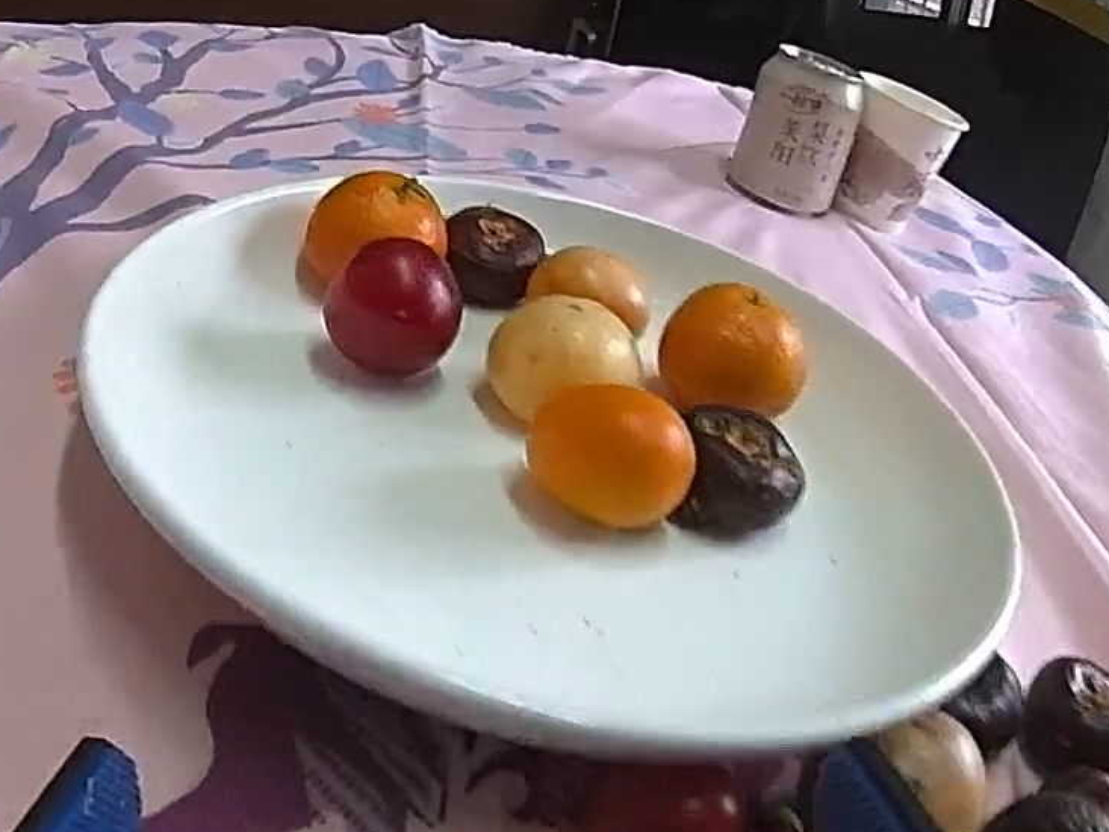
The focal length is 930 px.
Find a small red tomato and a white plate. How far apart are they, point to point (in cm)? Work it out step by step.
Small red tomato: pixel (392, 309), depth ~ 25.0 cm
White plate: pixel (366, 513), depth ~ 22.1 cm
Difference in the image plane ~ 5.5 cm
Depth difference = 25.0 - 22.1 = 2.9 cm
Distance = sqrt(difference in the image plane**2 + depth difference**2) = sqrt(5.5**2 + 2.9**2) = 6.2 cm
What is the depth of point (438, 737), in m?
0.19
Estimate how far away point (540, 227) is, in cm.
33.6
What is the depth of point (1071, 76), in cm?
121.3
